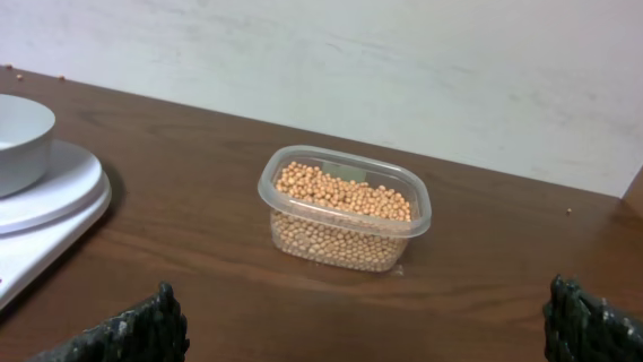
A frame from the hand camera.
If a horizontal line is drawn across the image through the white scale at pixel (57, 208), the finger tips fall below it.
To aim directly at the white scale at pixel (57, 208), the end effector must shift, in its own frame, down.
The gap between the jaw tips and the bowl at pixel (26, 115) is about 36 centimetres.
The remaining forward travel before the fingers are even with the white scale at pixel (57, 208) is 17 centimetres.
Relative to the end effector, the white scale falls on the left.
